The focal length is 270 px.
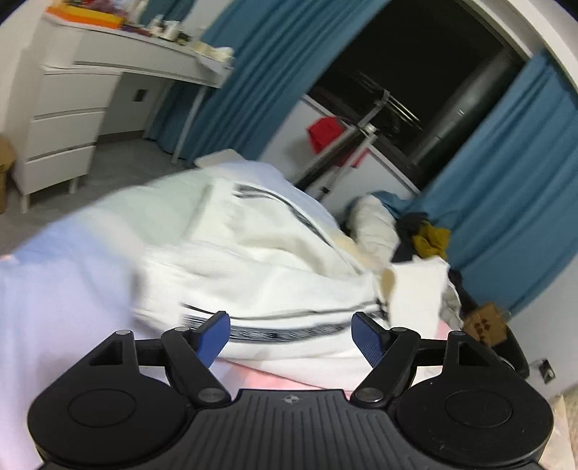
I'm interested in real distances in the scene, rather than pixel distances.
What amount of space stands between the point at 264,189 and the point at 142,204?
0.224 meters

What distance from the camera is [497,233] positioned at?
4.897 ft

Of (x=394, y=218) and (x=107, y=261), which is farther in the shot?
(x=394, y=218)

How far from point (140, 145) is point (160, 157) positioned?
0.629 feet

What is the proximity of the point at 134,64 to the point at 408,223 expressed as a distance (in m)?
1.540

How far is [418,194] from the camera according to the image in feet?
5.027

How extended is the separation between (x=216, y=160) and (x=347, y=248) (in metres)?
0.851

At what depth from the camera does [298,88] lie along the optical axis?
1476 mm

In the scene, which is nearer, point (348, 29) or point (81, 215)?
point (81, 215)

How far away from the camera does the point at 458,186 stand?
1.437 metres

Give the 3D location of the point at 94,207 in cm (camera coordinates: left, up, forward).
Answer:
(24.9, 5.2, 26.8)

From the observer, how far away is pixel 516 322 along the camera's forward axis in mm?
1565

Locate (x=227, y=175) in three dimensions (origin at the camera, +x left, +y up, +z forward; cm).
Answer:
(13.5, 15.1, 53.2)

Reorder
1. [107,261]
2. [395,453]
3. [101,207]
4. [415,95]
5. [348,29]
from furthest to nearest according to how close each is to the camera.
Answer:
[415,95] → [348,29] → [101,207] → [107,261] → [395,453]

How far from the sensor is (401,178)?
1.596 m

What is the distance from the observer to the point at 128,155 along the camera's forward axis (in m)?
1.467

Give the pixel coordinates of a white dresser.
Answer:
(61,119)

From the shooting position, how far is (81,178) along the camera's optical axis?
3.577 ft
